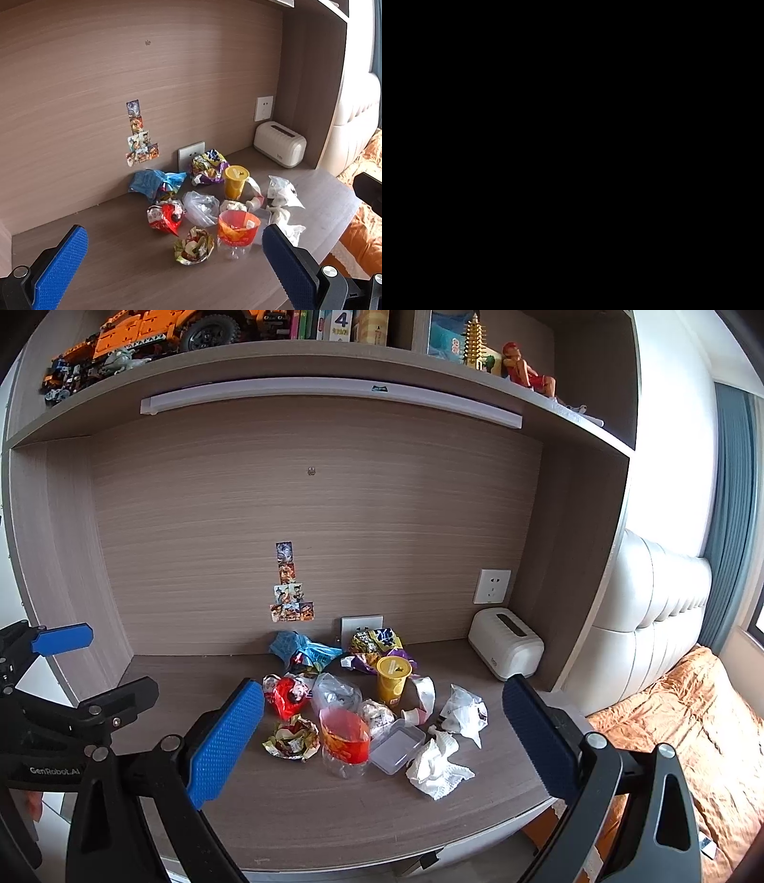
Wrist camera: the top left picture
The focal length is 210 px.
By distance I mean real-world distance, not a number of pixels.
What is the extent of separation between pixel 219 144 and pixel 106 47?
1.391 ft

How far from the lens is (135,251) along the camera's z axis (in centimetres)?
39.1

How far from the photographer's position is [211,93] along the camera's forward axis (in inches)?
21.13

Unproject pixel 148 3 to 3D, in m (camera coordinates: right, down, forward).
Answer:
(-0.076, -0.304, 0.339)

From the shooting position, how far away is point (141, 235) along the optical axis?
42.5 cm

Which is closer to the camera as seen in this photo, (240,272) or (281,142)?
(240,272)

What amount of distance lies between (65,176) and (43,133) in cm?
11.5

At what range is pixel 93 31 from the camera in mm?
311

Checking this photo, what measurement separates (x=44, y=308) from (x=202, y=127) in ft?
1.80

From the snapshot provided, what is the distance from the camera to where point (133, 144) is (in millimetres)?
480

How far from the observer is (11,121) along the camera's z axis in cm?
29.1

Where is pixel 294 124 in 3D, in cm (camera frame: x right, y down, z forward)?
(35.8, -10.8, 67.0)

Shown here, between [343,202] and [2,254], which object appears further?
[343,202]

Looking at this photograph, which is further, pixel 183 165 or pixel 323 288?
pixel 183 165

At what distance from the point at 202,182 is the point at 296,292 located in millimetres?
469

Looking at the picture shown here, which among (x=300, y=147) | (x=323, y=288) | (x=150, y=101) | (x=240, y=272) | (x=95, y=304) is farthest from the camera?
(x=300, y=147)

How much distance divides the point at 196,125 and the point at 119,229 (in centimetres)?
32.3

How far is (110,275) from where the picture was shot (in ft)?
1.11

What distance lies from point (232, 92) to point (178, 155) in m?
0.23

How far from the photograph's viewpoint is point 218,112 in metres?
0.58

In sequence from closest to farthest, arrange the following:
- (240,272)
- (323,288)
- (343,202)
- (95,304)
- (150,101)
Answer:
(323,288), (95,304), (240,272), (150,101), (343,202)

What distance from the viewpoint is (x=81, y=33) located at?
0.987 feet

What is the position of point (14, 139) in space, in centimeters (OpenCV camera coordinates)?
(-34.0, -3.8, 30.9)
